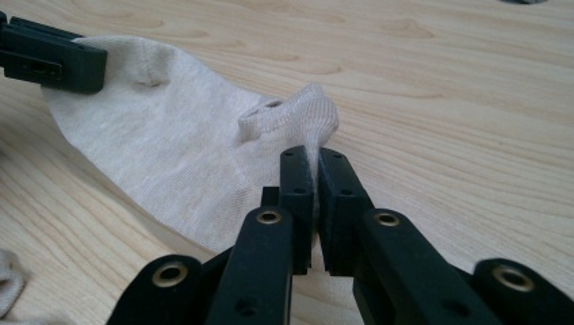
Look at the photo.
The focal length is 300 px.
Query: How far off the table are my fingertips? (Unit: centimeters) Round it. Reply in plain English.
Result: The tips are 3 centimetres up.
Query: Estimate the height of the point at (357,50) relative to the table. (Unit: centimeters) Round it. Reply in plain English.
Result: Its height is 0 centimetres.
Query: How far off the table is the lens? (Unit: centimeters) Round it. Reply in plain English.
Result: The camera is at 13 centimetres.
